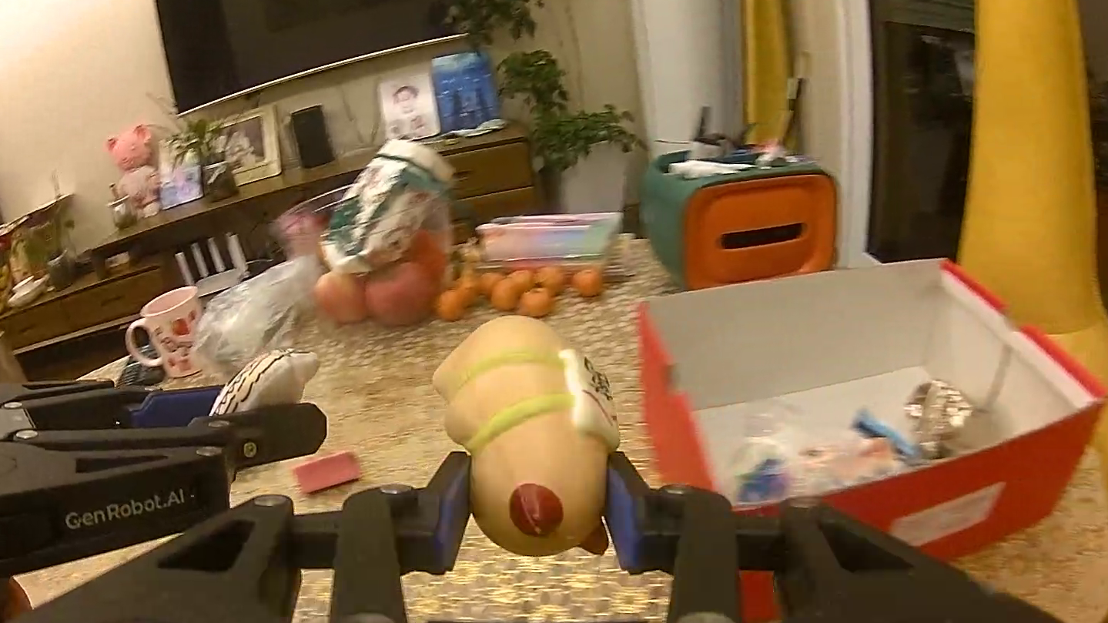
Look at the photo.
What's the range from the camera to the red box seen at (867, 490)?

22 centimetres.

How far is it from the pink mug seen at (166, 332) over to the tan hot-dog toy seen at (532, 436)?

67 centimetres.

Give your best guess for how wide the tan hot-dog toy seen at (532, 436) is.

4 centimetres.

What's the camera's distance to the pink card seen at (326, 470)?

43 centimetres.

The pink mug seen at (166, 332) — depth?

61 centimetres.

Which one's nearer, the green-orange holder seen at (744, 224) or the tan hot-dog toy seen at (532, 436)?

The tan hot-dog toy.

